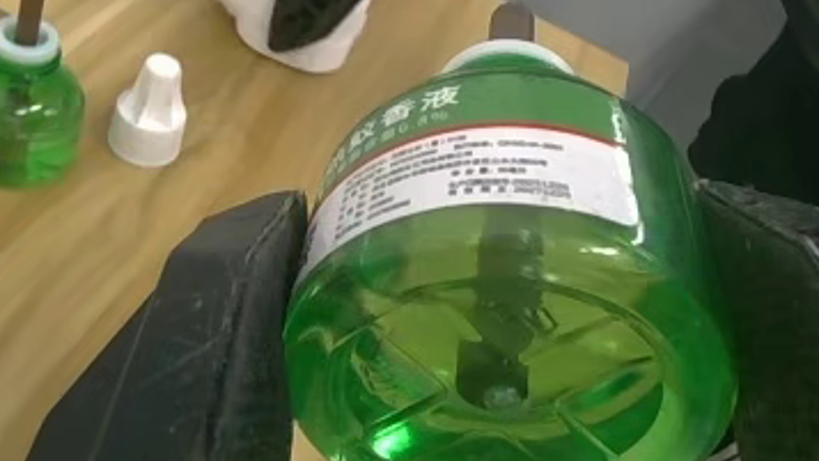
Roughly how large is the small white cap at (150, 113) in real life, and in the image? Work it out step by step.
True span ≈ 4.4 cm
Opposite edges: (138, 163), (165, 56)
Span in the image = √((165 − 138)² + (163 − 56)²) = 110 px
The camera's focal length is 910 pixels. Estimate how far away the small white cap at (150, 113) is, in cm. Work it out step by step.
Distance = focal length × true span / span in the image = 910 × 4.4 / 110 = 36.4 cm
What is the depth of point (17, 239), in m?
0.31
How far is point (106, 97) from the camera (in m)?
0.38
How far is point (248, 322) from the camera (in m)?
0.07
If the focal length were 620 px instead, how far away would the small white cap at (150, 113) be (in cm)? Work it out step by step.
Distance = focal length × true span / span in the image = 620 × 4.4 / 110 = 24.8 cm
